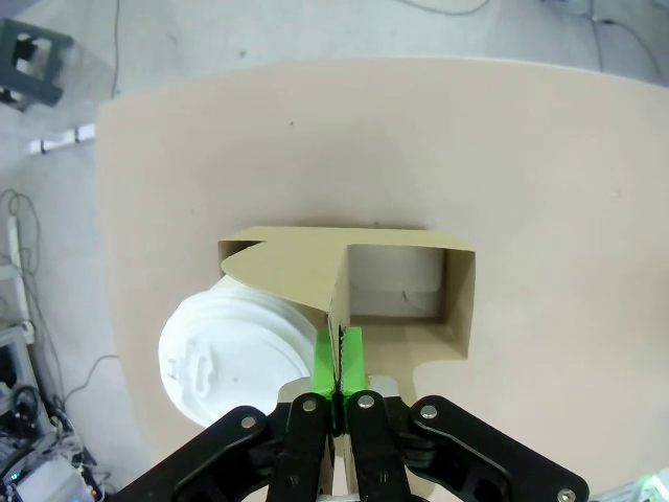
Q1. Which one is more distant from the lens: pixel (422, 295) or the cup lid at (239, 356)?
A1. pixel (422, 295)

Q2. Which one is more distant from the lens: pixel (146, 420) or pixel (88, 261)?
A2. pixel (88, 261)

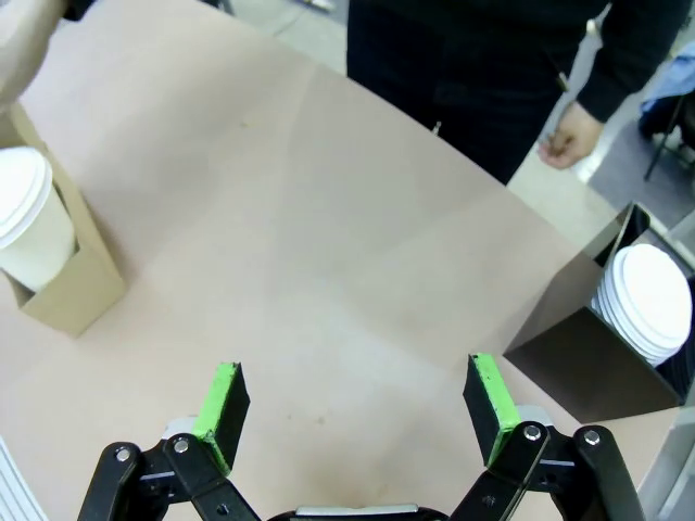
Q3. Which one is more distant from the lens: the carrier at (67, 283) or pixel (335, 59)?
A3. pixel (335, 59)

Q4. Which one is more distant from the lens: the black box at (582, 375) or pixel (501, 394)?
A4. the black box at (582, 375)

